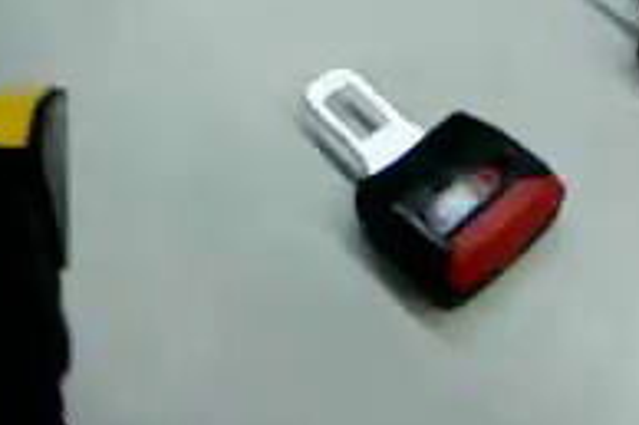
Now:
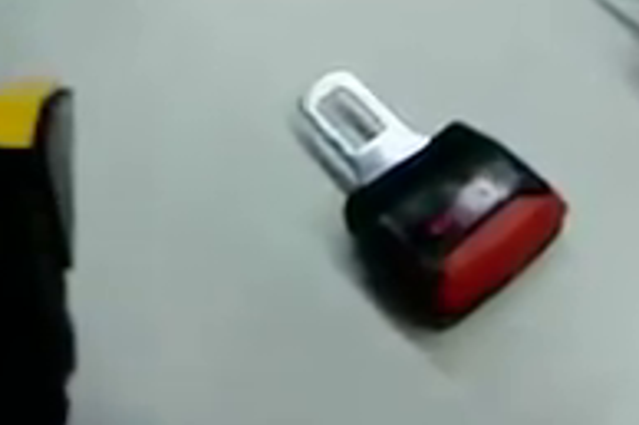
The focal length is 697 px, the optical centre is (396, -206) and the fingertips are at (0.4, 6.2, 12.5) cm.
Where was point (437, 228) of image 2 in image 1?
[445, 213]
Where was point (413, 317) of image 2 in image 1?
[422, 299]
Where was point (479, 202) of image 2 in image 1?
[483, 187]
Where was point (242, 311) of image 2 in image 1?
[255, 298]
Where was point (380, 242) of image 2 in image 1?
[390, 228]
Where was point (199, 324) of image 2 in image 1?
[214, 311]
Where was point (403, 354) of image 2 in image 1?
[412, 335]
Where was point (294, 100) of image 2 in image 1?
[298, 96]
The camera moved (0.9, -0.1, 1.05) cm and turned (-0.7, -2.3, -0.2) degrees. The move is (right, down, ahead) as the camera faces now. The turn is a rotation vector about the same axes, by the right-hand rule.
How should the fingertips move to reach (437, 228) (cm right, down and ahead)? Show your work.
Same point in image 1: (445, 213)
Lens distortion: large, but it mostly cancels out here
Without the rotation = (445, 213) rotated by (0.7, 2.3, 0.2) degrees = (471, 203)
Disparity in x = 471 − 437 = 34 px
Pixels from centre = 471 − 396 = 75 px
Depth = (focal length × move right − pixels from centre × move ahead) ÷ disparity = (697 × 0.9 − 75 × 1.05) ÷ 34 = (627.3 − 78.75) ÷ 34 = 548.55 ÷ 34 = 16.1 cm
Right of the camera ≈ 1.1 cm
Down from the camera ≈ 11.7 cm
Offset = (right, down, depth) − fingertips = (1.1, 11.7, 16.1) − (0.4, 6.2, 12.5) = (0.7, 5.5, 3.6) cm
Is that point where the fingertips would close? no
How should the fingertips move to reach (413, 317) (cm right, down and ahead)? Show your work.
Same point in image 1: (422, 299)
Lens distortion: large, but it mostly cancels out here
Without the rotation = (422, 299) rotated by (0.7, 2.3, 0.2) degrees = (448, 287)
Disparity in x = 448 − 413 = 35 px
Pixels from centre = 448 − 396 = 52 px
Depth = (focal length × move right − pixels from centre × move ahead) ÷ disparity = (697 × 0.9 − 52 × 1.05) ÷ 35 = (627.3 − 54.6) ÷ 35 = 572.7 ÷ 35 = 16.4 cm
Right of the camera ≈ 0.5 cm
Down from the camera ≈ 15.5 cm
Offset = (right, down, depth) − fingertips = (0.5, 15.5, 16.4) − (0.4, 6.2, 12.5) = (0.1, 9.3, 3.9) cm
Is that point where the fingertips would close? no
